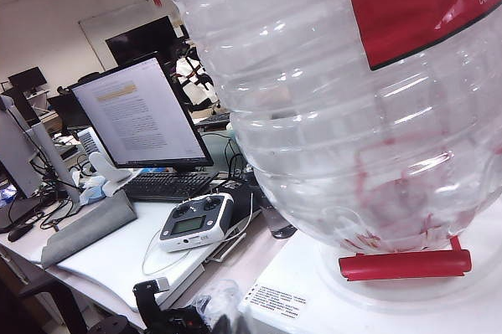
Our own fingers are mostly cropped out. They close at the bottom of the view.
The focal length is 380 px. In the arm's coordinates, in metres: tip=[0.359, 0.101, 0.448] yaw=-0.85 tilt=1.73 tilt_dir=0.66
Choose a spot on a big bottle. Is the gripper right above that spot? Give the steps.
Big bottle: at (352, 113)
Going straight down, the gripper lands: below the picture
Offset right in the picture ≈ 0.063 m
Offset up in the picture ≈ 0.171 m
Picture right, in the arm's axes = (cos(yaw), sin(yaw)) = (cos(-0.85), sin(-0.85)) = (0.660, -0.751)
Picture up, in the arm's axes = (-sin(yaw), cos(yaw)) = (0.751, 0.660)
Move = offset right · picture right + offset up · picture up = 0.063 · (0.660, -0.751) + 0.171 · (0.751, 0.660) = (0.170, 0.066) m
New position = tip + move = (0.359, 0.101) + (0.170, 0.066) = (0.529, 0.167) m
Distance to move = √(0.170² + 0.066²) = 0.182 m
Lined up (within 0.02 m)? 0.182 ≥ 0.02, so no
